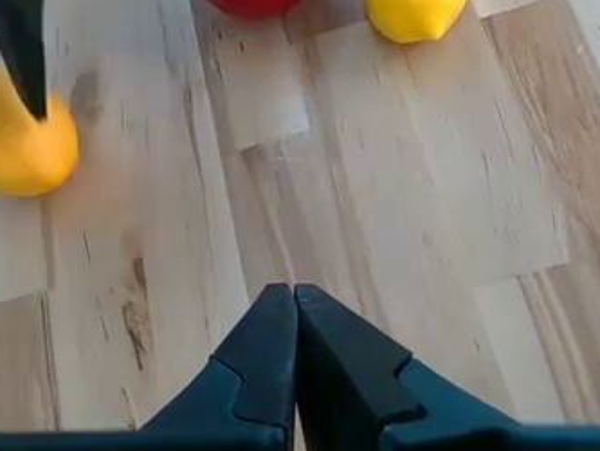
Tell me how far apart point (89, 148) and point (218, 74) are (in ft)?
0.25

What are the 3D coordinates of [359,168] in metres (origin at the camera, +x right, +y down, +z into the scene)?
(0.025, -0.025, 0.259)

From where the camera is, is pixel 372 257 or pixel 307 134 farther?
pixel 307 134

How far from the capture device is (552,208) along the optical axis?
9.46 inches

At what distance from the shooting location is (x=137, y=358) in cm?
24.5

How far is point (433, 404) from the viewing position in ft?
0.21

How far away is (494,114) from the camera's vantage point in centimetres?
25.7

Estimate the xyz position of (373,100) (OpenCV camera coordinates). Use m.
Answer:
(0.033, -0.057, 0.269)

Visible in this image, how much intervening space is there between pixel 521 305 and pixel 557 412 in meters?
0.04

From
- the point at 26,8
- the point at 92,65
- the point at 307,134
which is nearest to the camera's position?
the point at 26,8

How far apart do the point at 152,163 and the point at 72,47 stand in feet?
0.30

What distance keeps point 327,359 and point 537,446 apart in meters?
0.04

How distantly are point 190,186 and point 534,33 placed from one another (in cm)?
16.9

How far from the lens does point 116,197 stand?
0.27 metres

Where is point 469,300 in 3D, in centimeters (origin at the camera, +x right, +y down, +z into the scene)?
(6.5, 2.9, 23.3)

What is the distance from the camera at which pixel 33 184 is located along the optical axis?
25.2 centimetres

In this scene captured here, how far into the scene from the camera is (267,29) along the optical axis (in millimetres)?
291

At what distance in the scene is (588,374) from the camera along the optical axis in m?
0.22

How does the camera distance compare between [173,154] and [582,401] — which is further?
[173,154]

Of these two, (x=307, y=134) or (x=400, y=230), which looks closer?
(x=400, y=230)

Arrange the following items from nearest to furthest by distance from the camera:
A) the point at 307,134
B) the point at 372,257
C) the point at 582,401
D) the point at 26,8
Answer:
the point at 26,8 → the point at 582,401 → the point at 372,257 → the point at 307,134

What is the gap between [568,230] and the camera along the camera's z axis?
0.24 m

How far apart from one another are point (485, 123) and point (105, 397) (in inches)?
7.84
